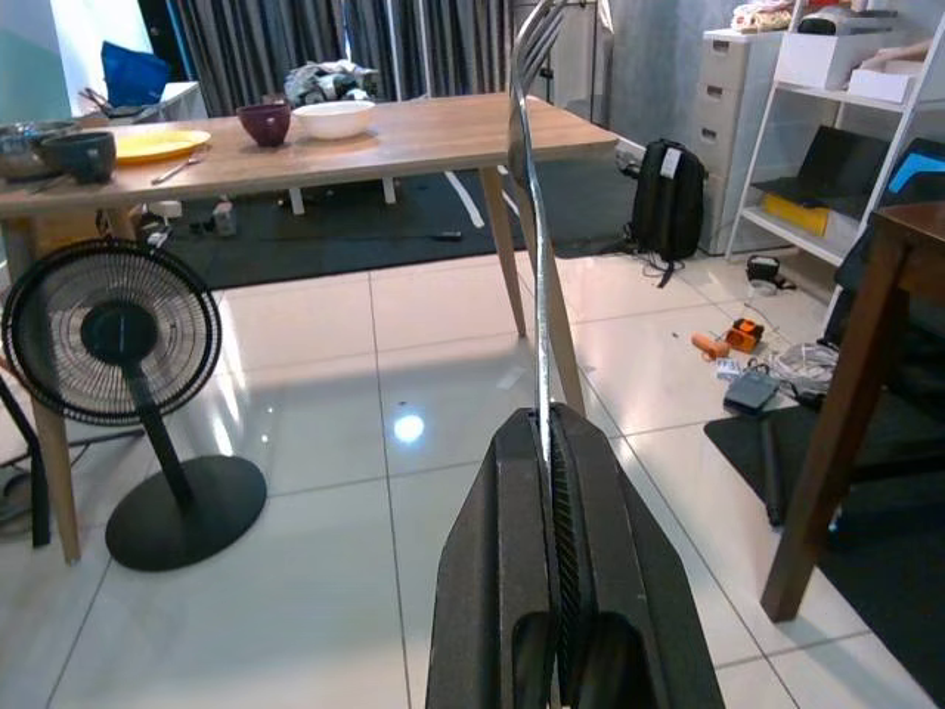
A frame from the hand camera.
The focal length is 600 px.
How wide is the dark maroon bowl located at (266,121), so I know how far to open the claw?
Around 7.4 cm.
What is the distance between the camera and the pale wooden table located at (442,136)?
Around 99.2 cm.
What depth would a depth sensor at the camera report for the white bowl located at (335,118)?
Around 100.2 cm.
what depth is the yellow plate located at (161,144) at
Around 101.7 cm.
